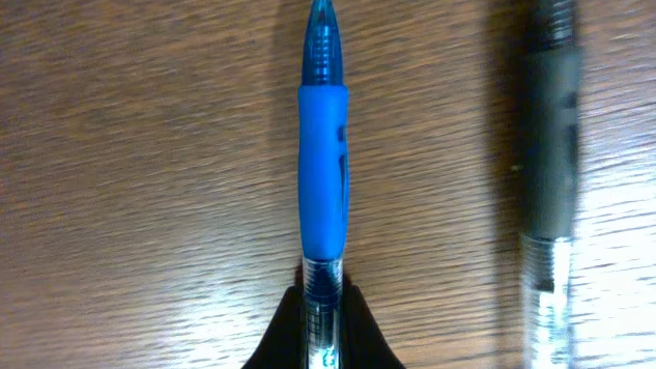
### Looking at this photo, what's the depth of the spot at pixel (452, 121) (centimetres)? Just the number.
8

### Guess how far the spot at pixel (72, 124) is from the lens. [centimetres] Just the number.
9

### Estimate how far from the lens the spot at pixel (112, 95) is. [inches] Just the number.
3

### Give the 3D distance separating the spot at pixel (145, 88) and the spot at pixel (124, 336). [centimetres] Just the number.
8

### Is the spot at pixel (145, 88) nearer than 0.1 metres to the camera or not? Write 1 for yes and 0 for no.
1

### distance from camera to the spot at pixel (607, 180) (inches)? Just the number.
3

